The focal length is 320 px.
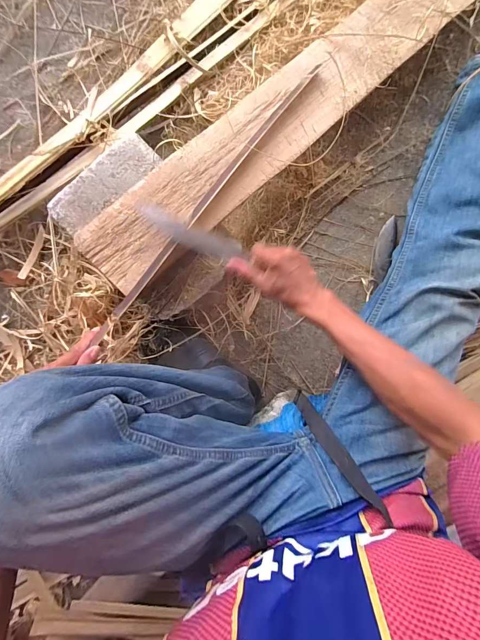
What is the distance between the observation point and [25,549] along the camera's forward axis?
0.779 ft

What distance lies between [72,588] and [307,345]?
66.5cm

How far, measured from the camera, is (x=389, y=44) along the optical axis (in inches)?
18.69

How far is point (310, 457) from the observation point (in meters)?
0.438

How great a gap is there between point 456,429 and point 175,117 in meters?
0.625

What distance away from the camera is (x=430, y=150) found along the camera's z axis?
0.541 m

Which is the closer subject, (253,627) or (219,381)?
(253,627)

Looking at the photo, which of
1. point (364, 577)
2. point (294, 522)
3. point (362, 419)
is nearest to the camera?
point (364, 577)

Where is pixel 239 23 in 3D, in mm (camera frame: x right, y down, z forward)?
(0, -552, 513)

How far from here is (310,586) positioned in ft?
0.910

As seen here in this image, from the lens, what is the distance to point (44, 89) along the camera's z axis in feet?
1.785

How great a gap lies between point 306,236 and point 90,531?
0.550 meters

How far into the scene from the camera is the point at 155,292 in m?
0.537

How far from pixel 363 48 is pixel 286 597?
0.725m

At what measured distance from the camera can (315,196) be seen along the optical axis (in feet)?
1.983

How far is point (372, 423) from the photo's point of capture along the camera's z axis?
450 millimetres

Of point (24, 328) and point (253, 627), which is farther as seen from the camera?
point (24, 328)

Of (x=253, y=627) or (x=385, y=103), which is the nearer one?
(x=253, y=627)

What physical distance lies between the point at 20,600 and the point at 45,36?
1.033 metres

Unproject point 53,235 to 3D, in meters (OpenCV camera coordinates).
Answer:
(-0.341, -0.164, 0.579)

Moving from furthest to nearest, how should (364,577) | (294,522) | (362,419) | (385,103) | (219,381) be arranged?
(385,103)
(219,381)
(362,419)
(294,522)
(364,577)

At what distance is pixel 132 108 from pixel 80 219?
225 millimetres

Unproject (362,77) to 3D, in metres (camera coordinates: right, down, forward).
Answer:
(0.211, -0.417, 0.481)
